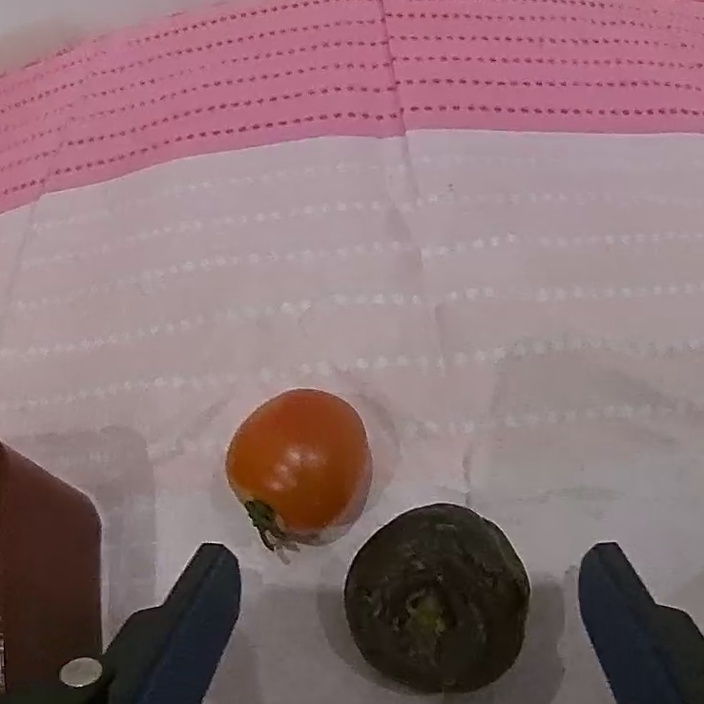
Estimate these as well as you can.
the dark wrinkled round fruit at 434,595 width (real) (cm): 3.7
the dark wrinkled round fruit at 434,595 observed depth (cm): 10.8
